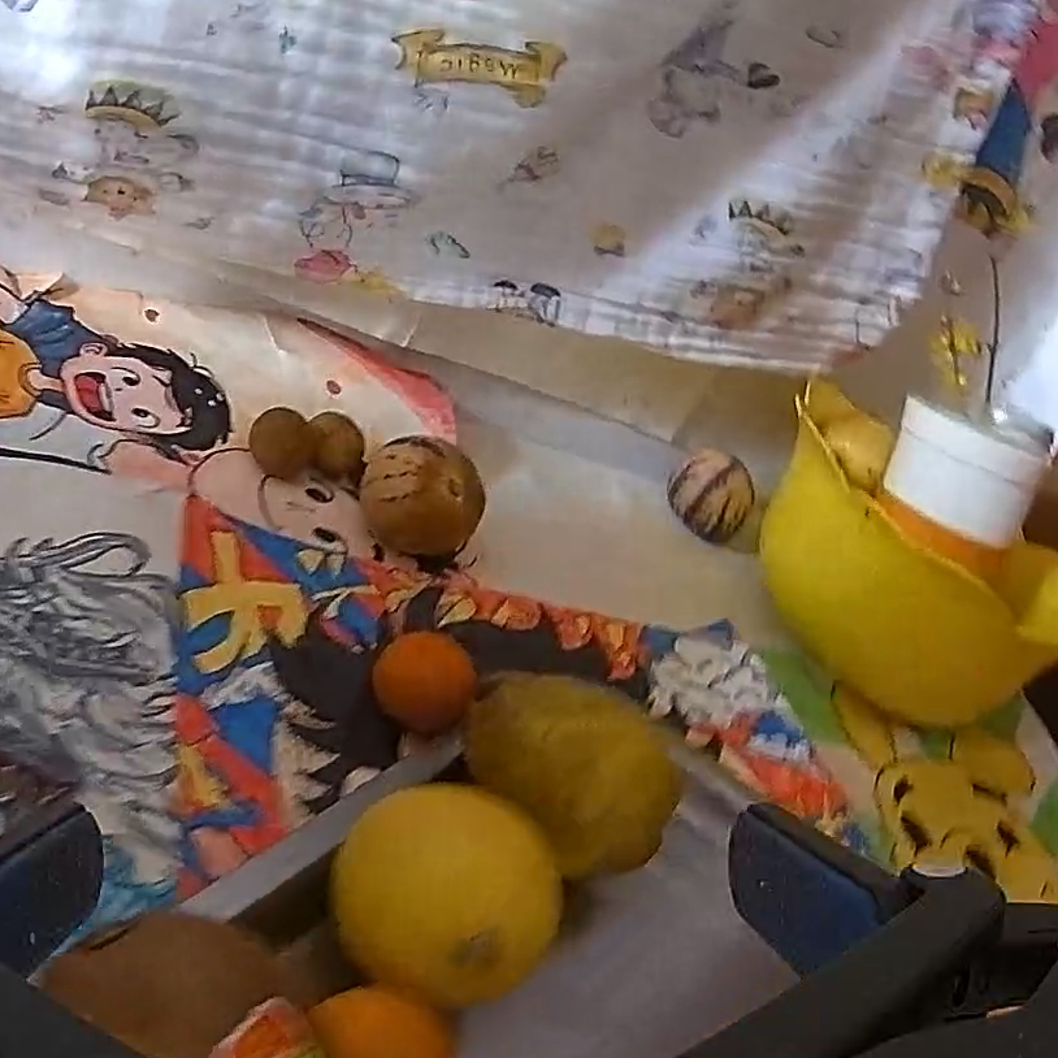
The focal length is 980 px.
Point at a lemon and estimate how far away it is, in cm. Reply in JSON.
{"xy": [443, 881], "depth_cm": 21.1}
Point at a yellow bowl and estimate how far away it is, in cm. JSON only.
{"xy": [927, 641], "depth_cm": 41.1}
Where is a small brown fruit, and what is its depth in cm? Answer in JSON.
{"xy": [277, 441], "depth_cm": 39.4}
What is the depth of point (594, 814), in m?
0.26
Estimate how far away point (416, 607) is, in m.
0.37
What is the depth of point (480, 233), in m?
0.43
